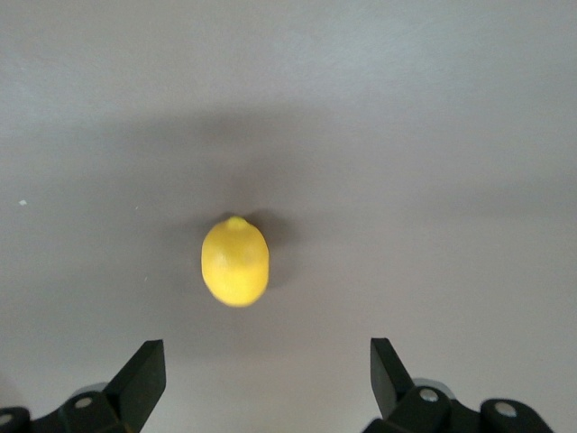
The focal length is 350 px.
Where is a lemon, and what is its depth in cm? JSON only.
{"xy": [235, 250], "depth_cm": 31.0}
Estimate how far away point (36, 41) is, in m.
0.306
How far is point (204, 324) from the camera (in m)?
0.405
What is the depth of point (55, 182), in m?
0.350
